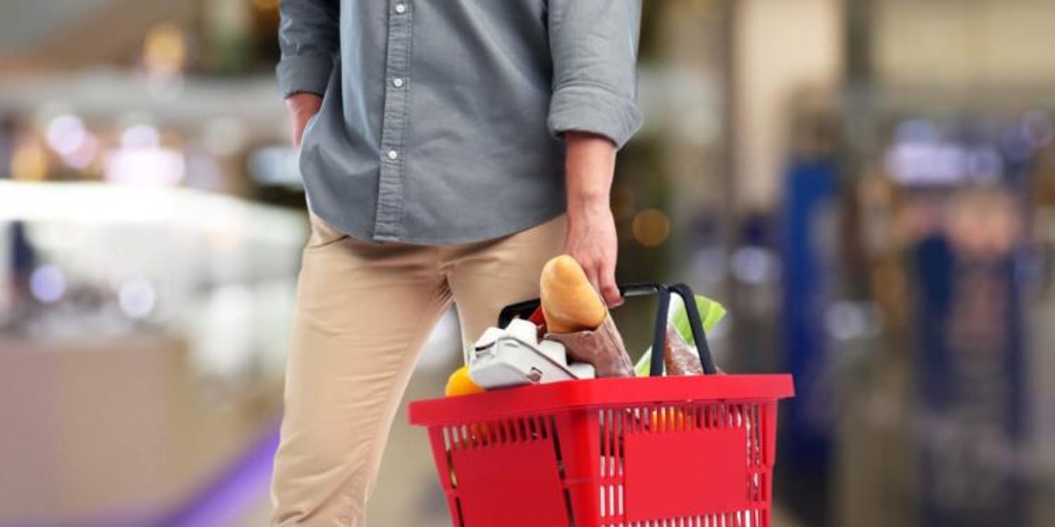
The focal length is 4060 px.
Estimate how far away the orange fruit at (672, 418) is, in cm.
522.2
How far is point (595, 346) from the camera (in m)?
5.22
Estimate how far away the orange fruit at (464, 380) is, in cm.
526.3
